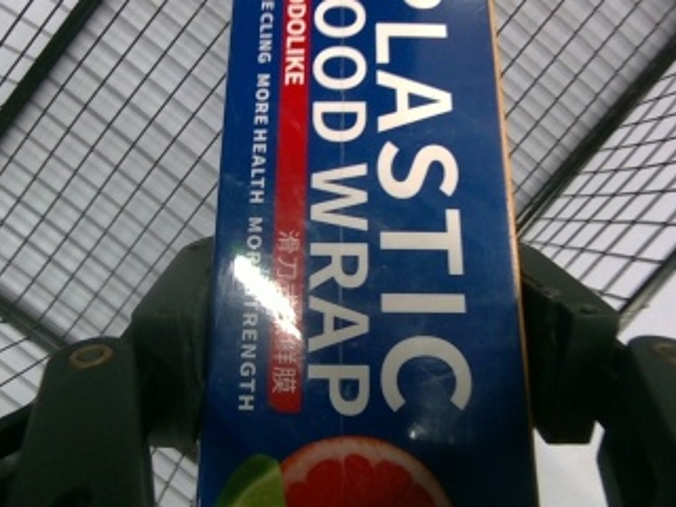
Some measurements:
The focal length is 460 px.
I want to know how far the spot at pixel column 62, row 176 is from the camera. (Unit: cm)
19.7

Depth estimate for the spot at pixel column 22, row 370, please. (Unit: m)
0.208

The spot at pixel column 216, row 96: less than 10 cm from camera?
Nope

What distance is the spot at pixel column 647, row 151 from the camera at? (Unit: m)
0.205

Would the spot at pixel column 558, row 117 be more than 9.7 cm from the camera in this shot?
Yep

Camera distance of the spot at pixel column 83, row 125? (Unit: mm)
195

